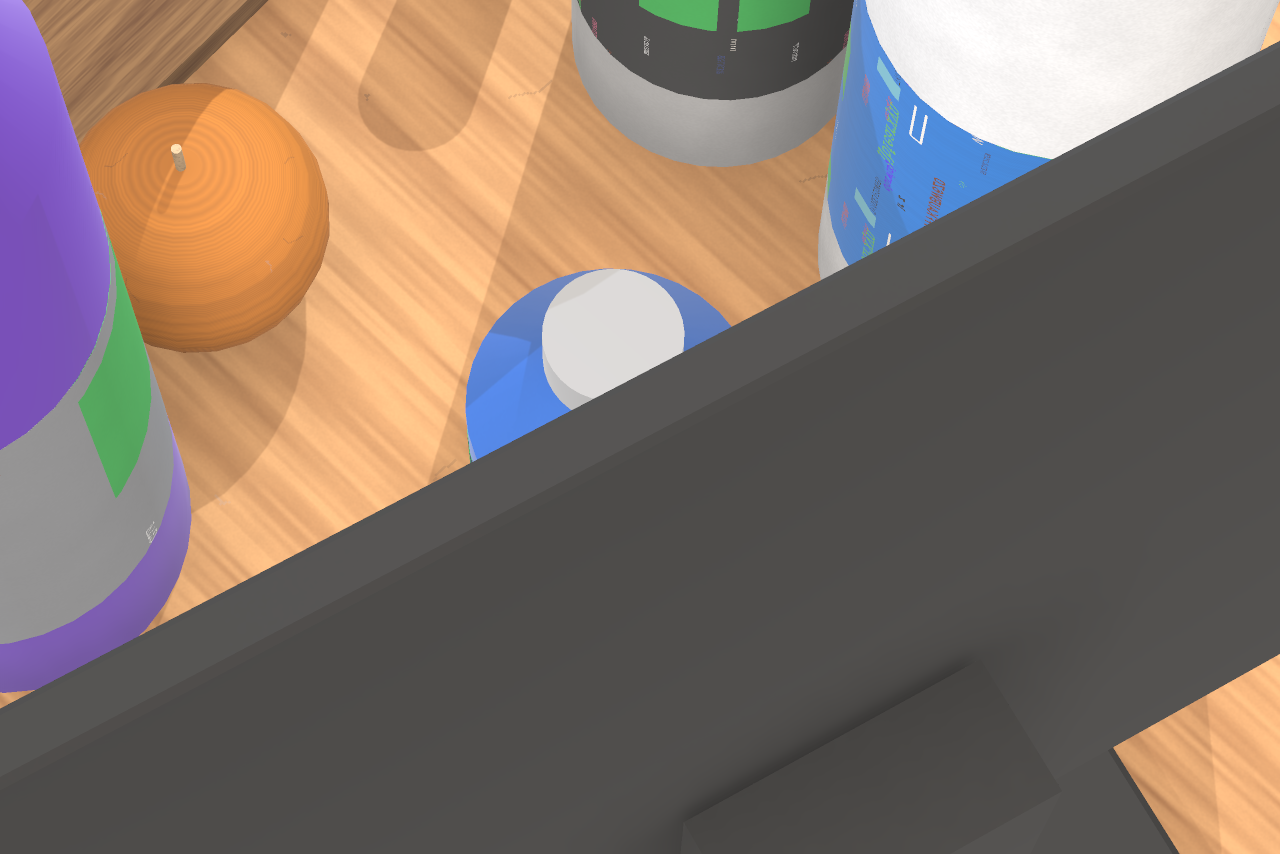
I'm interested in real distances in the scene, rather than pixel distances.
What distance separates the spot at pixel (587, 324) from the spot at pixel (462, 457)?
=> Approx. 14.1 centimetres
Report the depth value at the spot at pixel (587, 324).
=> Approx. 73.8 centimetres
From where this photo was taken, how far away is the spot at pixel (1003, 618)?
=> Approx. 55.4 centimetres
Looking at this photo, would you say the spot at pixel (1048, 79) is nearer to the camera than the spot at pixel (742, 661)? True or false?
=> False
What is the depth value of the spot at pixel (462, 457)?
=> Approx. 87.2 centimetres
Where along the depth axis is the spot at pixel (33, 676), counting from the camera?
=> Approx. 84.0 centimetres
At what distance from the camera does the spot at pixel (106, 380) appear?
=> Approx. 73.2 centimetres
